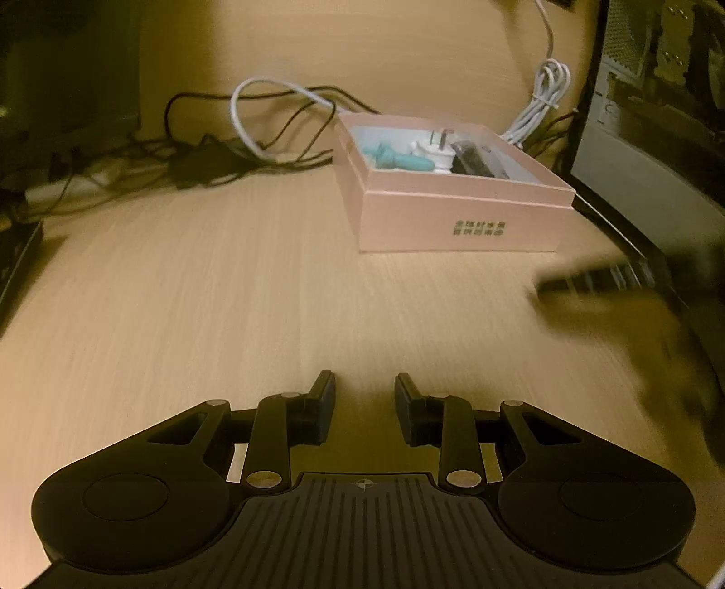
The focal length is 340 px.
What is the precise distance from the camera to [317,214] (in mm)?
309

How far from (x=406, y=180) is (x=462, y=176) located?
0.044 m

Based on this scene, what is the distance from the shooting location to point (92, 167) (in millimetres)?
331

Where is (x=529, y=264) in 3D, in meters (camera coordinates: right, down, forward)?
(0.150, -0.032, 0.279)

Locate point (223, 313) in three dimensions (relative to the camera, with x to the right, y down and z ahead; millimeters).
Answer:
(-89, 8, 209)

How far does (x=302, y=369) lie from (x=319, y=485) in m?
0.126

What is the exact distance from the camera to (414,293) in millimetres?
238

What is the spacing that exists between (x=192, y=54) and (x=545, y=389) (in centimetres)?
50.6

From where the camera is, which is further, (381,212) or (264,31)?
(264,31)

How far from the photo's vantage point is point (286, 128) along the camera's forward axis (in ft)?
1.327

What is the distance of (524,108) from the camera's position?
1.364ft

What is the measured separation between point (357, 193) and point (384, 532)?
243mm

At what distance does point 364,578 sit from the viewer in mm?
38

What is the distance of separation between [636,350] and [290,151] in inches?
17.94

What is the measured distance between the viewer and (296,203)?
0.324 m

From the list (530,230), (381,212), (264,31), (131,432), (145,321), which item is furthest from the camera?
(264,31)

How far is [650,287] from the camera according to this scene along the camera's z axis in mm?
116

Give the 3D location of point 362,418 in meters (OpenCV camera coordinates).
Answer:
(0.000, 0.059, 0.165)

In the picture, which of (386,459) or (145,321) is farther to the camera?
(145,321)

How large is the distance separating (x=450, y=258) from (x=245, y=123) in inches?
12.78

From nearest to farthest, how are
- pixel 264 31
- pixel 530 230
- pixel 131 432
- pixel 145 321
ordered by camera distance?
pixel 131 432 → pixel 145 321 → pixel 530 230 → pixel 264 31

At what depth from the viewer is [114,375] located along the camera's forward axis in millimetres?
162

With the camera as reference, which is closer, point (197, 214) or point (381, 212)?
point (381, 212)
